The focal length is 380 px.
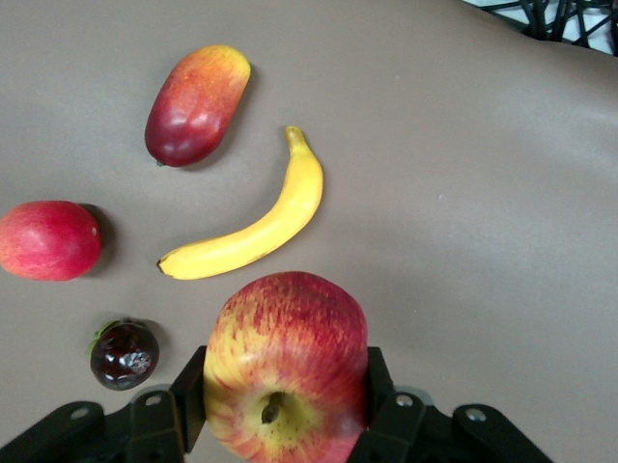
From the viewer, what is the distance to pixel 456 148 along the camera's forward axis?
383 mm

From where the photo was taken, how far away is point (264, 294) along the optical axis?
0.144m

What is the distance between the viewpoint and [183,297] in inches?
15.21

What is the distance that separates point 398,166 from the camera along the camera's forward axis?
383 millimetres

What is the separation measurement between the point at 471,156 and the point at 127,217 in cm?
35.6

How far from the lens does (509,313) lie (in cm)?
40.5

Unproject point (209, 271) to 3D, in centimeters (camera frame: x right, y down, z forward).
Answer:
(-9.7, 3.4, 35.1)

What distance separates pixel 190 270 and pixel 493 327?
0.324 metres

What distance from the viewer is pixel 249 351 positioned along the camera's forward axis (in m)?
0.126

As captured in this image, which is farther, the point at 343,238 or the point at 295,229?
the point at 343,238

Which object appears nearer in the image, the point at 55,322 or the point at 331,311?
the point at 331,311

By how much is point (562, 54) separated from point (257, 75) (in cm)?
31.2

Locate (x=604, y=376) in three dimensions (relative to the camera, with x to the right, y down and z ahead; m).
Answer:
(0.330, 0.159, 0.419)

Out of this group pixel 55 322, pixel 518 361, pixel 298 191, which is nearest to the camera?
pixel 298 191

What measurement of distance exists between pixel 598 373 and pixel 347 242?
32.4 centimetres

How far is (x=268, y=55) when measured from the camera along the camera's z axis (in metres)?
0.366

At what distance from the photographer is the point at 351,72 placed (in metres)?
0.371
